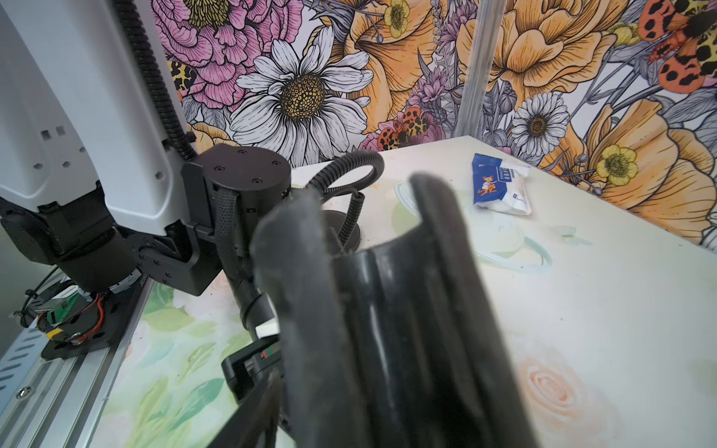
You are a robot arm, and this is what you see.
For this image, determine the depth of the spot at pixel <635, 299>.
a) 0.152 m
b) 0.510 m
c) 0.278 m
c) 0.278 m
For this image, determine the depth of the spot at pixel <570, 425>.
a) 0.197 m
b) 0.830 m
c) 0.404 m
a) 0.197 m
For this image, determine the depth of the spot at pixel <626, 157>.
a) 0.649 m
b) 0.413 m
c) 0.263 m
b) 0.413 m
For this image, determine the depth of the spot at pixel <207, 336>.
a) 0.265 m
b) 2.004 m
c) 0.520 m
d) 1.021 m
a) 0.265 m
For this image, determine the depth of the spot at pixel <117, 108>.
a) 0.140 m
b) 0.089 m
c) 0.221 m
a) 0.140 m
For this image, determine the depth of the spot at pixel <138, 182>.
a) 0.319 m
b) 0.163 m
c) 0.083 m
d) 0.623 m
b) 0.163 m
